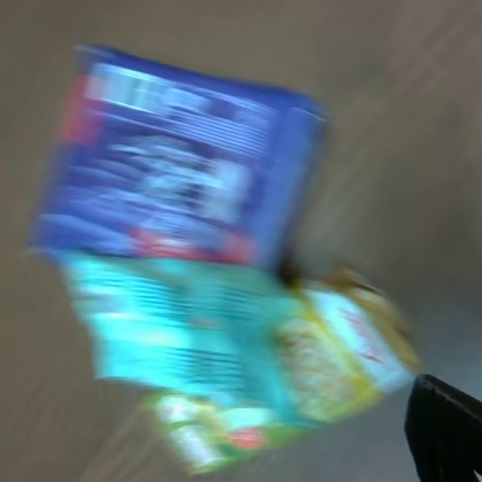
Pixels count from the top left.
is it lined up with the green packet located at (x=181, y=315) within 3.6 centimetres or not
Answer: no
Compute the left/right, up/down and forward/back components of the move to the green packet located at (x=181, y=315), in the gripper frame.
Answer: left by 0.7 centimetres, then down by 4.8 centimetres, then forward by 10.2 centimetres
